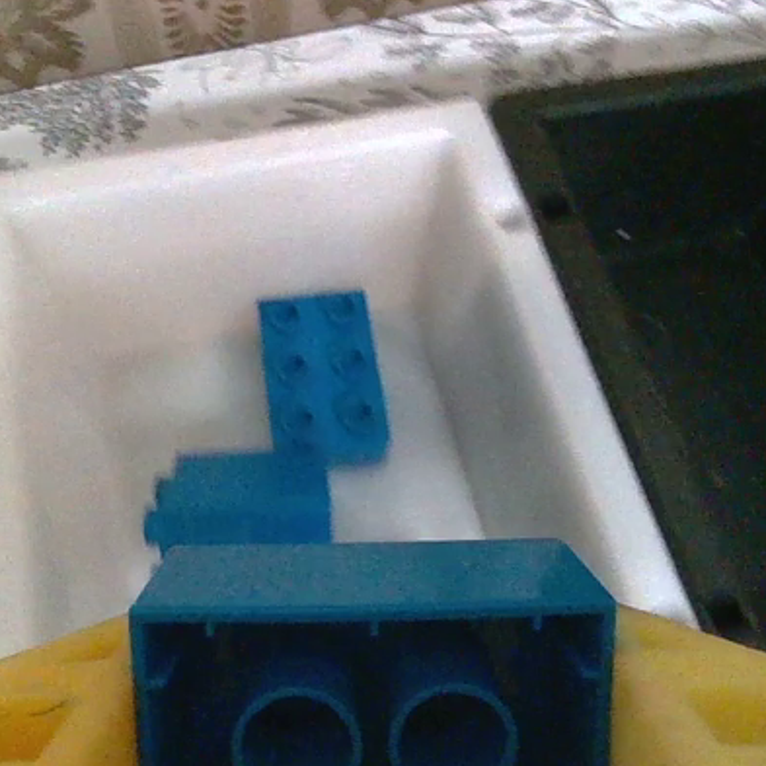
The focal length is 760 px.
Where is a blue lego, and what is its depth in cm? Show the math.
Position in the image: (373, 683)
Endpoints: (135, 688), (612, 688)
Size in pixels = 612 - 135 = 477 px
Actual size ≈ 4.7 cm
Depth = focal length · actual size / size in pixels = 760 · 4.7 / 477 = 7.5 cm
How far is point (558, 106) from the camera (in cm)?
18.0
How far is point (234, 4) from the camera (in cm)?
28.8
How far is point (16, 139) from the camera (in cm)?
26.3
